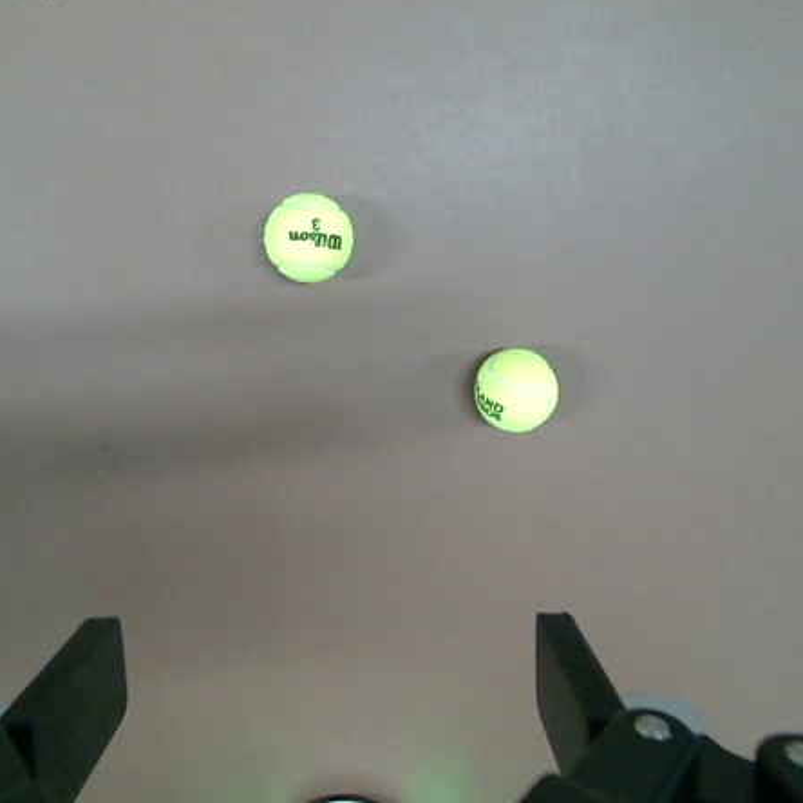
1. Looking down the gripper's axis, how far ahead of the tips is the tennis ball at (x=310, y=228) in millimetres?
370
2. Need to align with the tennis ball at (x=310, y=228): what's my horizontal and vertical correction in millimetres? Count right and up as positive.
-35, 123
